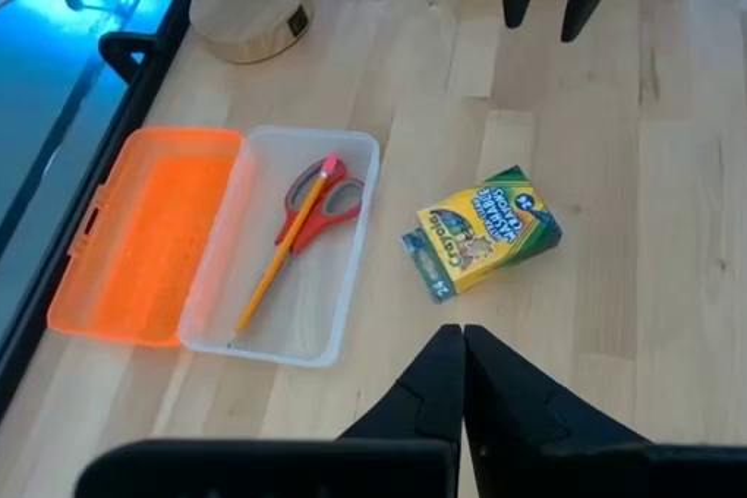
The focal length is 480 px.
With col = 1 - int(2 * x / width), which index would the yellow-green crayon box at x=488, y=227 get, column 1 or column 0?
column 0
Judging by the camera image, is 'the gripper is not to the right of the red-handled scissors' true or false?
false
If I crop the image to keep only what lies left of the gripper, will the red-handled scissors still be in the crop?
yes
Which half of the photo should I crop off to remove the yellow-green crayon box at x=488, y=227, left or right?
right
